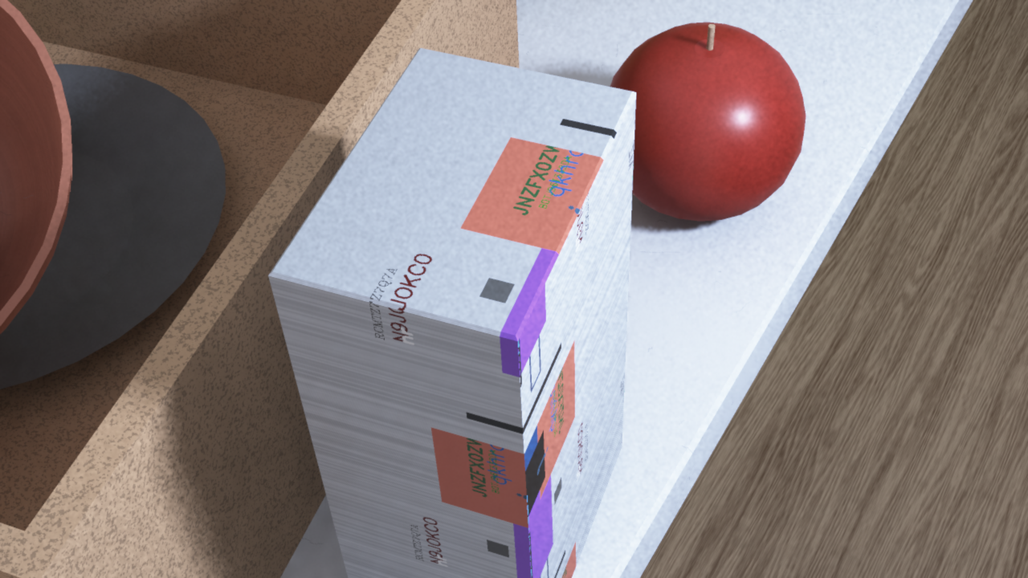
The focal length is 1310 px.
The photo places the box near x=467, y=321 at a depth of 28.7 centimeters.
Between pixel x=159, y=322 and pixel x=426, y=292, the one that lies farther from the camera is pixel x=159, y=322.
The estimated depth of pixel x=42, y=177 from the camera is 44.9 centimeters.
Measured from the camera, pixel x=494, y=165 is 32.0 centimeters away.
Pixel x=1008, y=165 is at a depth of 189.5 centimeters.
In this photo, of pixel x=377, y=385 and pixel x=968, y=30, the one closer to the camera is pixel x=377, y=385.
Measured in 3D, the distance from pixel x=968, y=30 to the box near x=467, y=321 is 201.1 centimeters.
